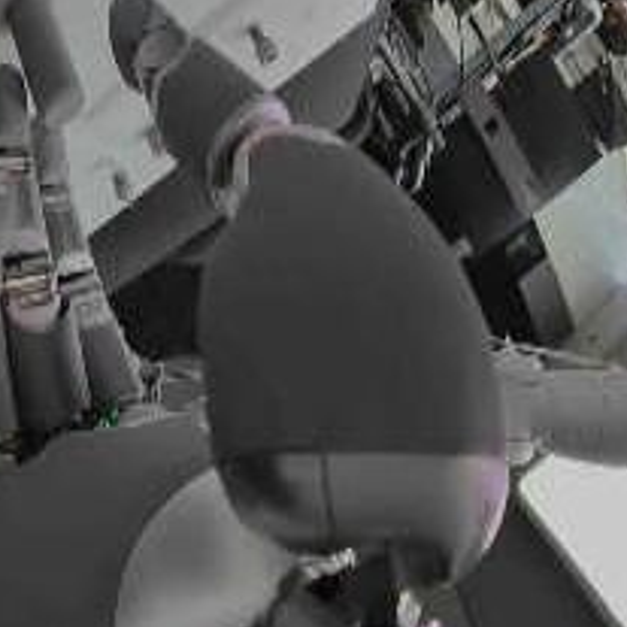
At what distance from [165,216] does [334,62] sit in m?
0.267

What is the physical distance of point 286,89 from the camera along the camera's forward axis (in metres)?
0.376

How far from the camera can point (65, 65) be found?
90 mm

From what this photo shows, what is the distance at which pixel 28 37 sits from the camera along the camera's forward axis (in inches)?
3.35

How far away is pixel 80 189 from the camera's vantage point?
10.22 inches

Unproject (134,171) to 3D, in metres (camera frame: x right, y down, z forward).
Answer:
(-0.142, -0.090, 0.295)

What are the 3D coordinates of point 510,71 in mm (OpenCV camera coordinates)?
(661, -545, 1170)

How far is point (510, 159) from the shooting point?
117.3cm

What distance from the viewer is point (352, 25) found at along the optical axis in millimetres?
331

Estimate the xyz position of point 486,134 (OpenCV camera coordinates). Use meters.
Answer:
(0.541, -0.386, 1.172)

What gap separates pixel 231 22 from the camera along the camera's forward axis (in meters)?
0.200

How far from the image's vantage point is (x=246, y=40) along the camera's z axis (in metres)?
0.224

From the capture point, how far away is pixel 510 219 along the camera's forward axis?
4.024 ft
